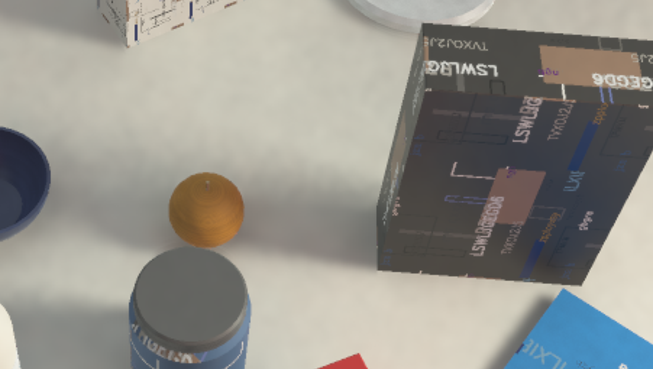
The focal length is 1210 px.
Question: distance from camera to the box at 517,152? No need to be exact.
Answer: 85cm

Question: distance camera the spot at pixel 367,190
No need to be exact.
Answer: 102cm

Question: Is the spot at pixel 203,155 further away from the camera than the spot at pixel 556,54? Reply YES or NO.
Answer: YES

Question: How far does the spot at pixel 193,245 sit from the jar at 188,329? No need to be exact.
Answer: 15cm

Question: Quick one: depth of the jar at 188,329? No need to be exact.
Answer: 81cm

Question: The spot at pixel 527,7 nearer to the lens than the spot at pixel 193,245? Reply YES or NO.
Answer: NO

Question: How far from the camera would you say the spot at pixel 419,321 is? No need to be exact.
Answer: 95cm

